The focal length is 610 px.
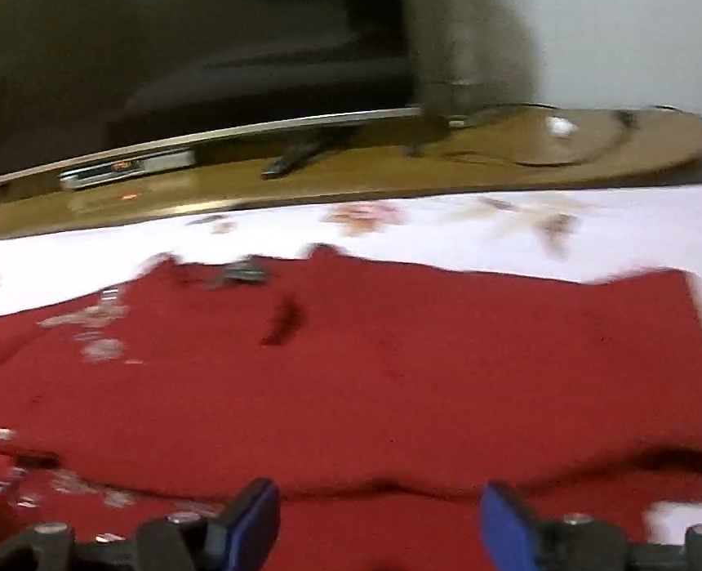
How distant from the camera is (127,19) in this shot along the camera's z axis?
886 millimetres

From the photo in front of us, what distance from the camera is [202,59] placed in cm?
90.8

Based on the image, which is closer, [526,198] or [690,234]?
[690,234]

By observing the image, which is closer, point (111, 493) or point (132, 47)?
point (111, 493)

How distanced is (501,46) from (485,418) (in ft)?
3.21

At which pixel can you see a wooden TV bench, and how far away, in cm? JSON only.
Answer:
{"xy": [316, 171], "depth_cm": 90.2}

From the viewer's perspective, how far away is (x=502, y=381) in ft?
0.86

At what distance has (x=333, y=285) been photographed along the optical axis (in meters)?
0.37

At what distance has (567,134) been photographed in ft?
2.95

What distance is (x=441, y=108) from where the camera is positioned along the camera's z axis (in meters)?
1.01

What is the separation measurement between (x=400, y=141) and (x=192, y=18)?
1.295 feet

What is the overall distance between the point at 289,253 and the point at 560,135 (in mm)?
630

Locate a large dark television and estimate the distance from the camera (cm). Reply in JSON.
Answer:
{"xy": [137, 7], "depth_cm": 87.4}

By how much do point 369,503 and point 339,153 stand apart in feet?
2.60

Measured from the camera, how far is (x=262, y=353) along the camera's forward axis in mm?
321

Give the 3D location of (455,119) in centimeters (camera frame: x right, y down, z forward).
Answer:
(17.7, -28.9, 100.6)

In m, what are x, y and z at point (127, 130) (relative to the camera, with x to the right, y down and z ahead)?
(-0.393, -0.279, 0.989)

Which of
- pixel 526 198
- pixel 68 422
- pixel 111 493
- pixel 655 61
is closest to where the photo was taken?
pixel 111 493

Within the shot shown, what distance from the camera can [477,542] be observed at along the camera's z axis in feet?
0.62
